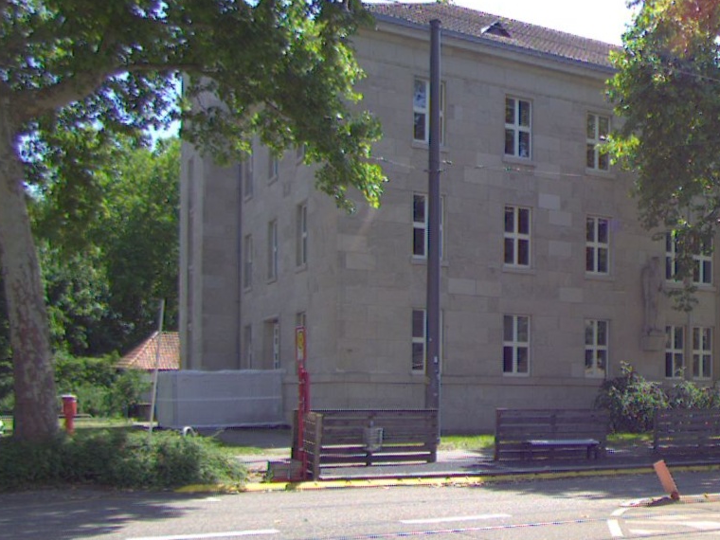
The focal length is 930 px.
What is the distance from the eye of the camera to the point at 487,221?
30857 mm

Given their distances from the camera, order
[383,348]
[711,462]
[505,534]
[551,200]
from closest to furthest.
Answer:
1. [505,534]
2. [711,462]
3. [383,348]
4. [551,200]

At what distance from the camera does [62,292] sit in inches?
2537

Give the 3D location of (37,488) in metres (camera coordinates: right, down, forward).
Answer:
(-4.92, 3.32, 15.64)

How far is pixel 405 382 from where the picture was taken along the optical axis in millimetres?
29249

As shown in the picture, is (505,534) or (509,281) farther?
(509,281)

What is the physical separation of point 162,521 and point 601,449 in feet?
41.6

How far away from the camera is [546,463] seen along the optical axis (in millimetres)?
18906

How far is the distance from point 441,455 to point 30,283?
8.08 meters

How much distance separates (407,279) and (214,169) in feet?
44.7

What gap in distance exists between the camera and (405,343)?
96.4 ft

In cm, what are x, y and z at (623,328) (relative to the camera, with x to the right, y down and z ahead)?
(937, 190, 3244)

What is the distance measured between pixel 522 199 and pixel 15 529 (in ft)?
77.1

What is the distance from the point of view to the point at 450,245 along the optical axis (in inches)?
1193

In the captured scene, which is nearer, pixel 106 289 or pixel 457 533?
pixel 457 533

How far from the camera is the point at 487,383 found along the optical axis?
30.2 m

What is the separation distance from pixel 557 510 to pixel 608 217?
2335 cm

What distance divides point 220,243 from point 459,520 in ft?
102

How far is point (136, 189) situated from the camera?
71427 mm

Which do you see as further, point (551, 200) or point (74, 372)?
point (74, 372)

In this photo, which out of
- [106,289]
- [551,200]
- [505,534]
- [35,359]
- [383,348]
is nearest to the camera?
[505,534]

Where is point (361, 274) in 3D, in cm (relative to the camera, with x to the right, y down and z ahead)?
(11, 12, 2913)

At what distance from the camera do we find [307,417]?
1803 cm
